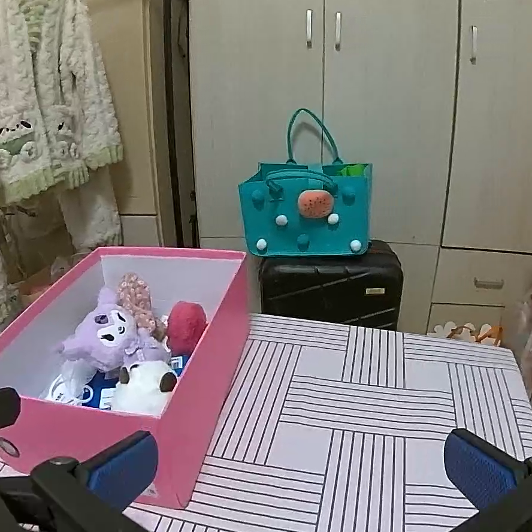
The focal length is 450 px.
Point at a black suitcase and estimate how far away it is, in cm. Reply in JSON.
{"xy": [331, 284], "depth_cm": 104.5}
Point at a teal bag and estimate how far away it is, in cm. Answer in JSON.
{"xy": [307, 212], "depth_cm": 96.4}
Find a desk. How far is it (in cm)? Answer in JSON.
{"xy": [366, 416], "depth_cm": 43.7}
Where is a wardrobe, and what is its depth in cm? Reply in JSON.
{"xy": [378, 69], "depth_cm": 96.1}
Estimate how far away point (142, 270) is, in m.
0.527
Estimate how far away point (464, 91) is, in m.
0.971
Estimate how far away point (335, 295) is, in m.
1.060
